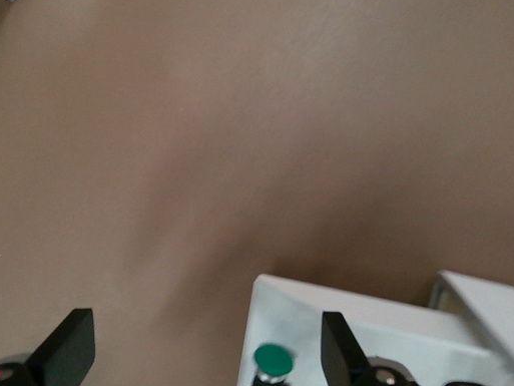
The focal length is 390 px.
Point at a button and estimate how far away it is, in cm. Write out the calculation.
Location: (272, 367)
Edges: (254, 351), (292, 368)
Apparent size = √((292 - 254)² + (368 - 351)²) = 42 px
True size ≈ 3.9 cm
Distance = focal length · true size / apparent size = 390 · 3.9 / 42 = 36.2 cm
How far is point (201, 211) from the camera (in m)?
0.46
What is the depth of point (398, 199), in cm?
41.3
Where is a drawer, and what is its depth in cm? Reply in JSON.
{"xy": [369, 322], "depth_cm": 30.5}
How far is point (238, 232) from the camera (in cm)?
45.1
